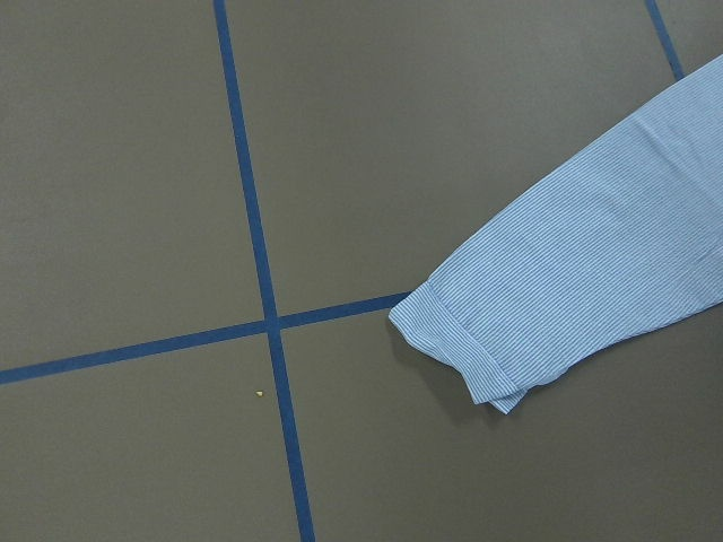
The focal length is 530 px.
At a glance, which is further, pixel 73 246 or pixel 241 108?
pixel 241 108

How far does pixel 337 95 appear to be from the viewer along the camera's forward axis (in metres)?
0.459

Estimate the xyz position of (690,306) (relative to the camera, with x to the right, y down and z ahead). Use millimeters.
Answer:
(267, 26, 426)

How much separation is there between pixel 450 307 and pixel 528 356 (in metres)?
0.070

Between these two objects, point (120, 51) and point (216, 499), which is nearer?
point (216, 499)

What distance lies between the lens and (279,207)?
43.4 cm

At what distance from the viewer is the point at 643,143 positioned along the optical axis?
18.10 inches

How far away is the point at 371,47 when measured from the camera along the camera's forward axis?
1.549ft

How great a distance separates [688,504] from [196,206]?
1.466ft

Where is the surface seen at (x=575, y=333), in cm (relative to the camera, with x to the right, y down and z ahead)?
(16.8, 4.7, 41.5)

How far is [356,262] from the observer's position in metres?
0.426

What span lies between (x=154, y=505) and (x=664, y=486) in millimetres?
379

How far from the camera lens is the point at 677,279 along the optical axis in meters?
0.431

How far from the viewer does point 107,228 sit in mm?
423

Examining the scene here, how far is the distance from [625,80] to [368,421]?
37.9cm

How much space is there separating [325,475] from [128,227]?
0.820ft

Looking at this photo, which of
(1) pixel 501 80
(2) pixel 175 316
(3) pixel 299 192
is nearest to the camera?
(2) pixel 175 316

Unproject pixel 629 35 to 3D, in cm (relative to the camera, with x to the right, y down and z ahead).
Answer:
(25.0, -22.3, 48.8)

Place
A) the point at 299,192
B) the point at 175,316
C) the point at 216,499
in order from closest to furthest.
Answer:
1. the point at 216,499
2. the point at 175,316
3. the point at 299,192

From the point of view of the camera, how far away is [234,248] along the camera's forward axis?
0.424 m

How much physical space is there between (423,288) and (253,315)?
13.5cm

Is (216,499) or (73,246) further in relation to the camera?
(73,246)

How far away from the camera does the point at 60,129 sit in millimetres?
441
